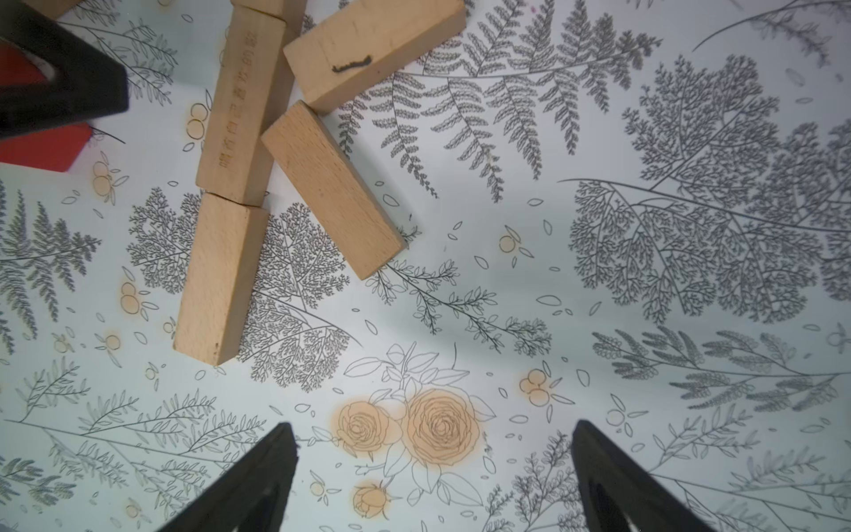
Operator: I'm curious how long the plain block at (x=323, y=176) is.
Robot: 0.076 m.
